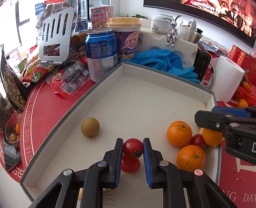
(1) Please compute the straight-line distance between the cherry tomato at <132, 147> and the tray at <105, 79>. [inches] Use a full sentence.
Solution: Between the cherry tomato at <132, 147> and the tray at <105, 79>, the distance is 4.8 in.
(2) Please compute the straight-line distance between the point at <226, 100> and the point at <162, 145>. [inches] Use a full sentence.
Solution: Between the point at <226, 100> and the point at <162, 145>, the distance is 8.0 in.
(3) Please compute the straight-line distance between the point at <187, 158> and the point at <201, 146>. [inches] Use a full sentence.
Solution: Between the point at <187, 158> and the point at <201, 146>, the distance is 1.3 in.
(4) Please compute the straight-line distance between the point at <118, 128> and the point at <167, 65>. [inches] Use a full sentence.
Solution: Between the point at <118, 128> and the point at <167, 65>, the distance is 6.3 in.
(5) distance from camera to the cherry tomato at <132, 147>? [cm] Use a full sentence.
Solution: The cherry tomato at <132, 147> lies at roughly 9.8 cm from the camera.
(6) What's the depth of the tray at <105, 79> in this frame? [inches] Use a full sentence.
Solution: The z-distance from the camera to the tray at <105, 79> is 7.1 in.
